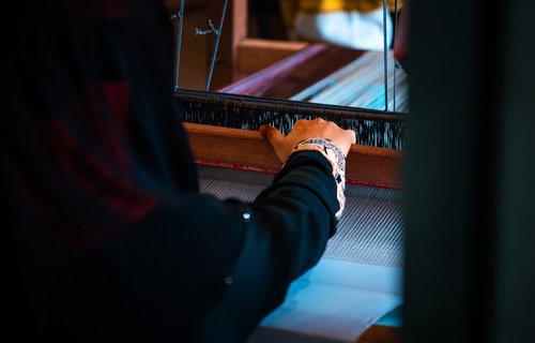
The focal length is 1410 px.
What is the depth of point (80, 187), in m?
1.23
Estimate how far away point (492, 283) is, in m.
0.96
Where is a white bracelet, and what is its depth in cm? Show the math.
Position in the image: (334, 162)
Edges: (314, 138), (345, 206)
Span in the image = sqrt((345 - 314)^2 + (206 - 138)^2) = 75 px
Actual span ≈ 8.0 cm
Distance = focal length * actual span / span in the image = 1410 * 8.0 / 75 = 150.4 cm
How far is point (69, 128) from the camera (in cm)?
122.5
